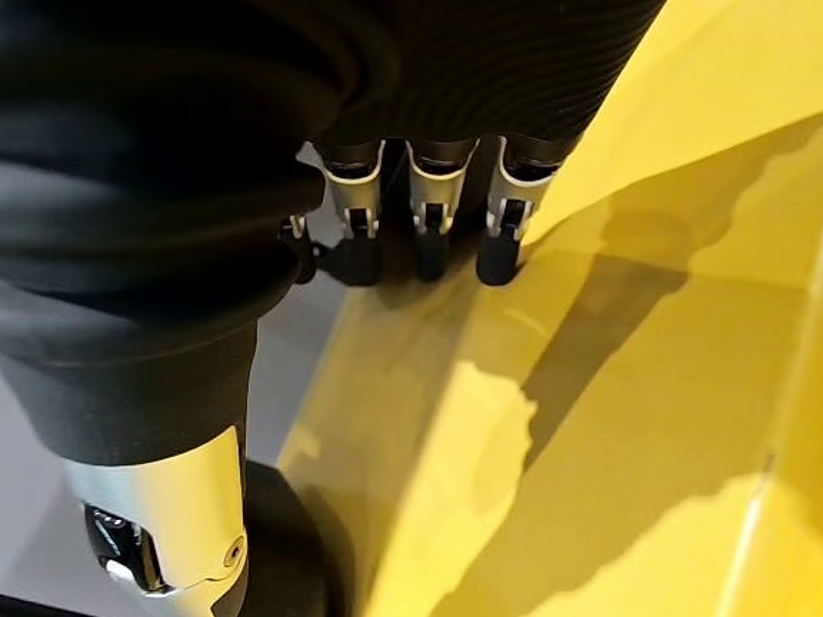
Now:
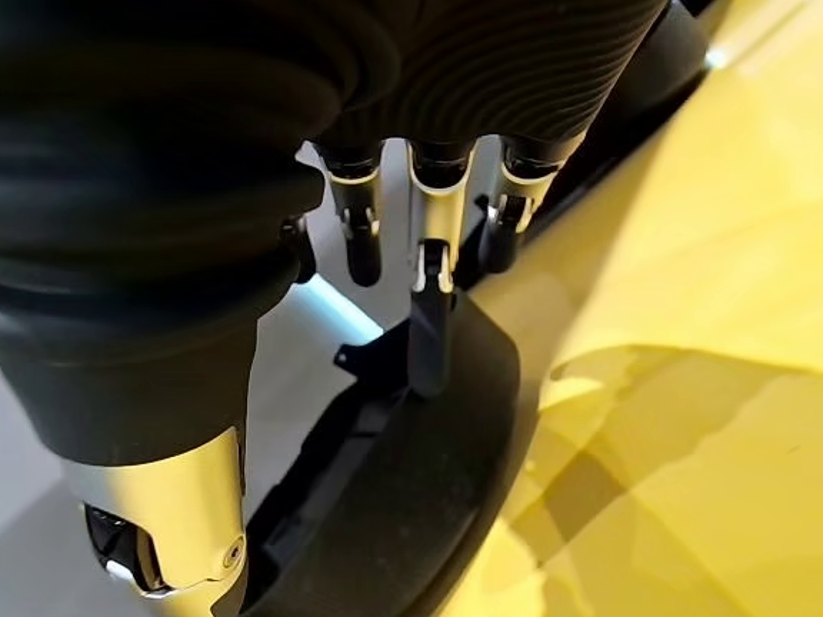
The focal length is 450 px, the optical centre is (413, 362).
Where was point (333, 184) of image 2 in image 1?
on the gripper
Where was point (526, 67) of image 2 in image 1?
on the gripper
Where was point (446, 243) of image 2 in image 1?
moved
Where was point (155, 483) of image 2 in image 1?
on the gripper
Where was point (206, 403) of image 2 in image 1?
on the gripper
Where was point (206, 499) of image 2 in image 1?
on the gripper
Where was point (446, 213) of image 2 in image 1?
moved
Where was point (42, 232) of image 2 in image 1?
on the gripper
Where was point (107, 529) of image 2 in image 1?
on the gripper
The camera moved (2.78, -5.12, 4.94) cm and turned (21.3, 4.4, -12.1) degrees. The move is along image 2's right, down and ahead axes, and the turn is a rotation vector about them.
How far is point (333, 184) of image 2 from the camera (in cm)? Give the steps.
In image 1: it moves with the camera, so can't triangulate
Depth by eye ~ 13.1 cm
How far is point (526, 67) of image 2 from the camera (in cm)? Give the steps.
In image 1: it moves with the camera, so can't triangulate
Depth by eye ~ 6.8 cm
